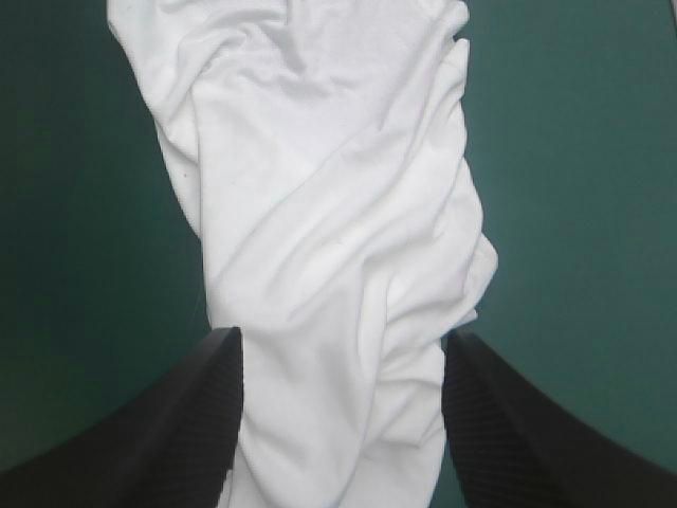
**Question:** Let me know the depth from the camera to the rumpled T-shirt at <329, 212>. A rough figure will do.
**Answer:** 351 mm.

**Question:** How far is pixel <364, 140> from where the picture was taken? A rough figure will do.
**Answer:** 368 mm.

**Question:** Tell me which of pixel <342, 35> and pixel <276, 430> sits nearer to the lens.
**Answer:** Pixel <276, 430>.

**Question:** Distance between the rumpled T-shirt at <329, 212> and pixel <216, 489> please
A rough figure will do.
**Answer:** 255 mm.

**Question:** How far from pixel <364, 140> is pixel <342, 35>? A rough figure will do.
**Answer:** 86 mm.

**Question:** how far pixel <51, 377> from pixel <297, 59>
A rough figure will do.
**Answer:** 279 mm.

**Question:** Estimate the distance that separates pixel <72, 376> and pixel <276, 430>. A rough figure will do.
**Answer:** 152 mm.

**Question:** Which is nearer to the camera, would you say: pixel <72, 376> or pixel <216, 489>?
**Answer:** Pixel <216, 489>.

